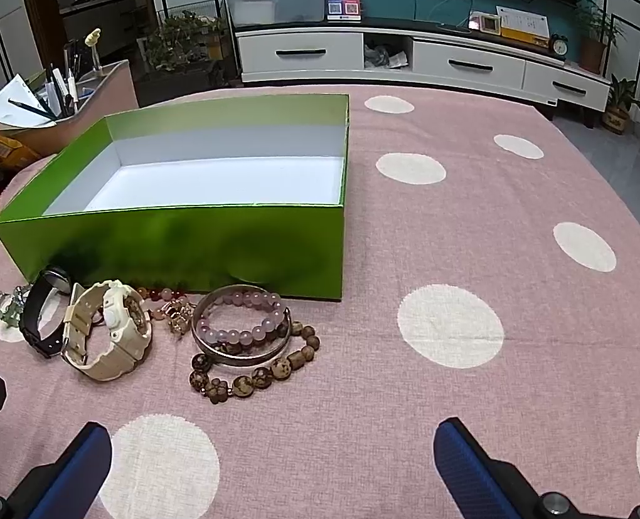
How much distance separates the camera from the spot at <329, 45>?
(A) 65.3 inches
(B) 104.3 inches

A

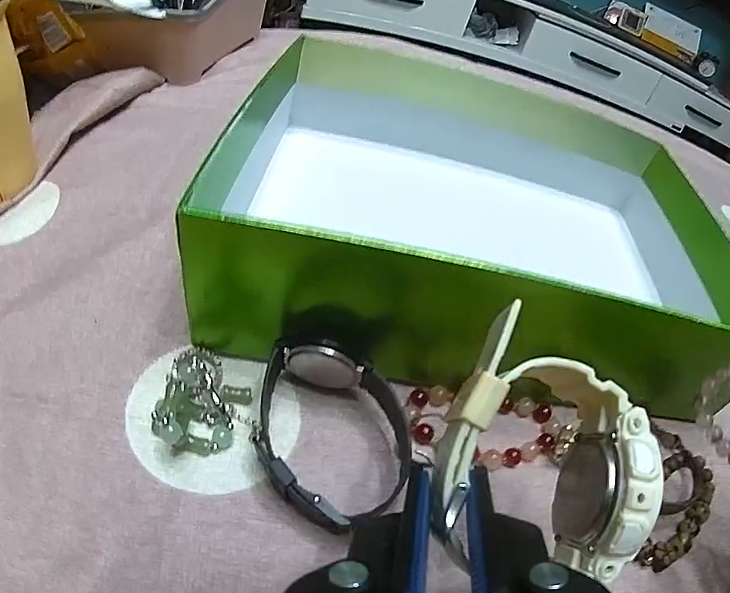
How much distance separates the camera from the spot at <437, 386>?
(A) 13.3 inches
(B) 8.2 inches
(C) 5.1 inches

B

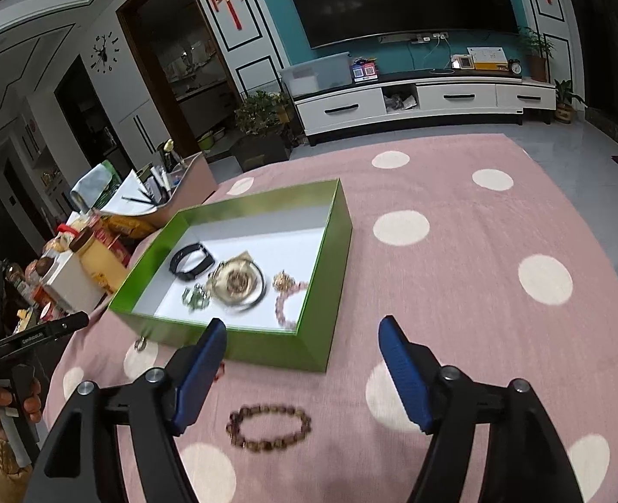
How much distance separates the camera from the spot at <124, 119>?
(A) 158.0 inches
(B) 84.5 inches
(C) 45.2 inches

B

